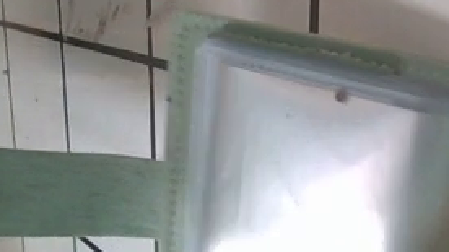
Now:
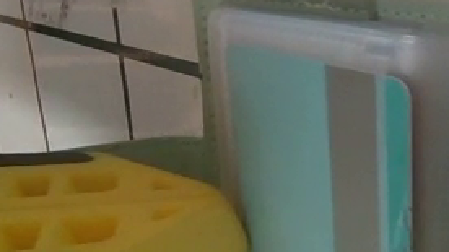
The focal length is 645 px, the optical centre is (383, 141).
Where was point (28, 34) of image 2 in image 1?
[62, 46]
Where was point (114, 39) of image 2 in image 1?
[146, 52]
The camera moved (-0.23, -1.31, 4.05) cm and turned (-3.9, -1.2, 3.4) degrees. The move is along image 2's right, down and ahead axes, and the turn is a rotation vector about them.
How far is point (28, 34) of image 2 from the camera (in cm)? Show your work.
In image 1: (62, 46)
Lens distortion: small
Without the rotation = (62, 46) rotated by (3.9, 1.2, -3.4) degrees = (69, 21)
Parallax in x = 69 - 28 = 41 px
Pixels from centre = 69 - 383 = -314 px
Depth = (focal length * move right - pixels from centre * move ahead) / parallax = (645 * (-0.23) - (-314) * 4.05) / 41 = (-148.35 - (-1271.7)) / 41 = 1123.35 / 41 = 27.4 cm
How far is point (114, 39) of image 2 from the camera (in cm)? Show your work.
In image 1: (146, 52)
Lens distortion: small
Without the rotation = (146, 52) rotated by (3.9, 1.2, -3.4) degrees = (153, 22)
Parallax in x = 153 - 114 = 39 px
Pixels from centre = 153 - 383 = -230 px
Depth = (focal length * move right - pixels from centre * move ahead) / parallax = (645 * (-0.23) - (-230) * 4.05) / 39 = (-148.35 - (-931.5)) / 39 = 783.15 / 39 = 20.1 cm
